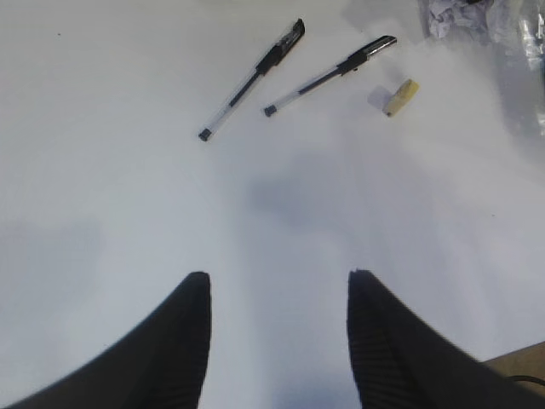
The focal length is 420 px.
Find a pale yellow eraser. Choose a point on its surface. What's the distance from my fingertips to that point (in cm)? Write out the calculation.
Where the fingertips would meet: pixel (281, 300), depth ≈ 12.0 cm
Pale yellow eraser: pixel (407, 91), depth ≈ 36.3 cm
Ahead = object depth − fingertip depth = 36.3 − 12.0 = 24.3 cm
Right of the fingertips ≈ 11.3 cm
Down from the fingertips ≈ -11.7 cm
Straight-line distance = √(ahead² + right² + down²) = √(24.3² + 11.3² + (-11.7)²) = 29.2 cm
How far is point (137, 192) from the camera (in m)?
0.342
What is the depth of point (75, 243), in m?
0.326
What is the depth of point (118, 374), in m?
0.071
